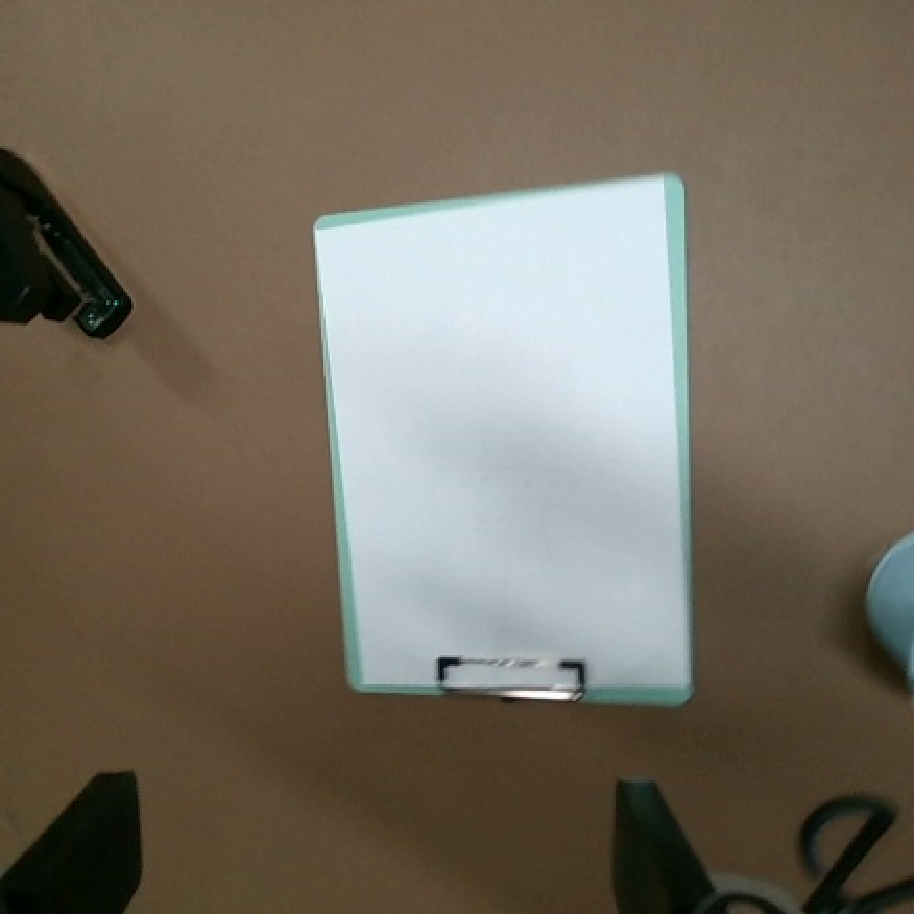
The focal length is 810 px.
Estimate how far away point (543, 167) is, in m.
0.47
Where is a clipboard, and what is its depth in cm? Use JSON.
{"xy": [503, 332], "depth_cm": 48.5}
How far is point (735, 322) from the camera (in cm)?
45.2
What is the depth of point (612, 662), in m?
0.50
